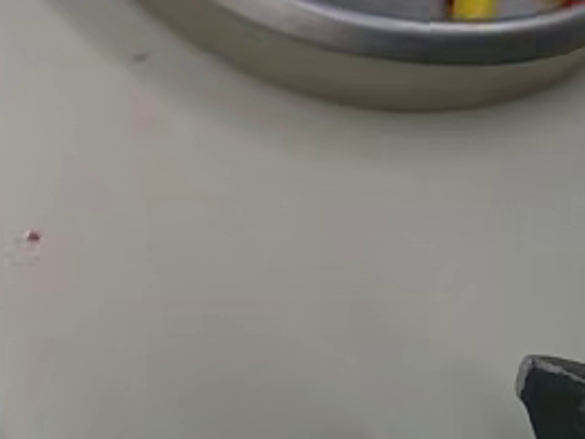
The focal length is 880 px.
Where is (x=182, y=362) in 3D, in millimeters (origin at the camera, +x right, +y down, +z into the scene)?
(-16, 20, 124)

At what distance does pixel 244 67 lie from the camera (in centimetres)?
16.5

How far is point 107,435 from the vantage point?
0.378ft

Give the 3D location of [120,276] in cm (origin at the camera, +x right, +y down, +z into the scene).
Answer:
(-2.6, 0.8, 12.9)

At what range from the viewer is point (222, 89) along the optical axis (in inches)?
6.08

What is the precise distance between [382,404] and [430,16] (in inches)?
3.37

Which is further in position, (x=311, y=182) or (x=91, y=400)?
(x=311, y=182)

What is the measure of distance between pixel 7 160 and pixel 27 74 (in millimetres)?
19

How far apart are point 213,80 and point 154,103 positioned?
1.2 centimetres

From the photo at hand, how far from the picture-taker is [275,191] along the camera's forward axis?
0.14m

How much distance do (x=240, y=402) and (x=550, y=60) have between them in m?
0.08

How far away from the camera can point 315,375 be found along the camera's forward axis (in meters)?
0.13

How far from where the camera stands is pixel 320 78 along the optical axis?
0.16m

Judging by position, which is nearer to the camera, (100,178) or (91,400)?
(91,400)

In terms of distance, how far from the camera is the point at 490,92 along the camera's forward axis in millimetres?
163

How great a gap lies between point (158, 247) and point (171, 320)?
13mm

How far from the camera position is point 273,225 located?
5.52 inches

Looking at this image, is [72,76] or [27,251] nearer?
[27,251]

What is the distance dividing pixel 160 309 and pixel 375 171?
1.77 inches

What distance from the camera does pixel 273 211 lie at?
0.14 meters

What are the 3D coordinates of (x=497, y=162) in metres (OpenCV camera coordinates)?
(0.034, -0.009, 0.157)
